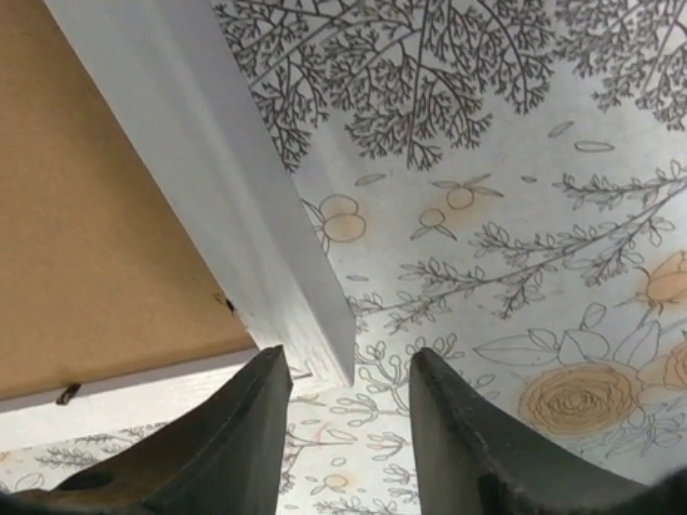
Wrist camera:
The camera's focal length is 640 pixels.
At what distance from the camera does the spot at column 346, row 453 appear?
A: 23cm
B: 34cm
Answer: A
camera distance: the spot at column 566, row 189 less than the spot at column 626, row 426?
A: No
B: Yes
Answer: B
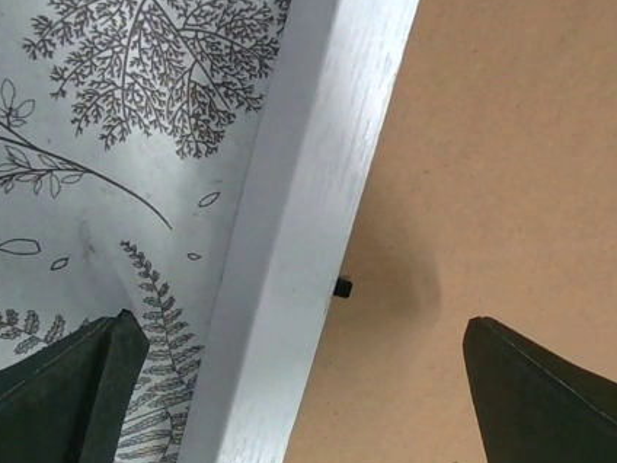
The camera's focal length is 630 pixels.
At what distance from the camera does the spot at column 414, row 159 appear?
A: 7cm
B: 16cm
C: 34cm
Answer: B
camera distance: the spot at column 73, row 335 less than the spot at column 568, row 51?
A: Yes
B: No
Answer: A
